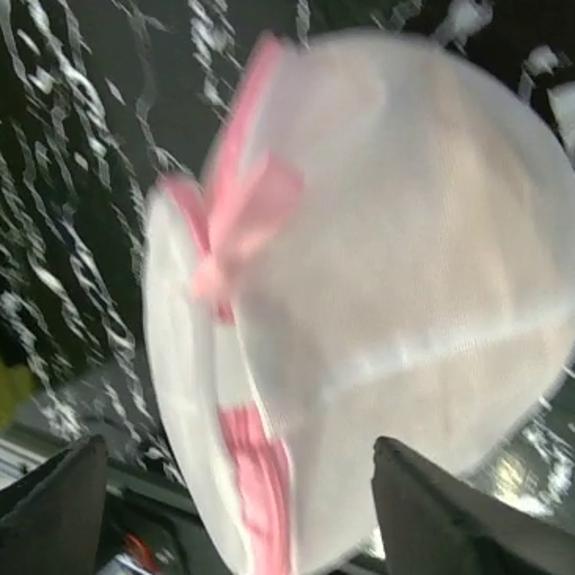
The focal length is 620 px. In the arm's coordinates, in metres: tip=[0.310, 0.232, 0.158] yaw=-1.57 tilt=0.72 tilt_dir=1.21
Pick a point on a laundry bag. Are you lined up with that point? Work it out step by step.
Laundry bag: at (371, 269)
Where the gripper would land, going straight down: (309, 387)
Offset right in the image ~ 0.001 m
Offset up in the image ~ 0.026 m
Image right, in the arm's axes = (cos(yaw), sin(yaw)) = (cos(-1.57), sin(-1.57)) = (0.001, -1.000)
Image up, in the arm's axes = (-sin(yaw), cos(yaw)) = (1.000, 0.001)
Move = offset right * image right + offset up * image up = 0.001 * (0.001, -1.000) + 0.026 * (1.000, 0.001) = (0.026, -0.001) m
New position = tip + move = (0.310, 0.232) + (0.026, -0.001) = (0.336, 0.231) m
Distance to move = sqrt(0.026**2 + (-0.001)**2) = 0.026 m
Lined up (within 0.02 m)? 0.026 >= 0.02, so no
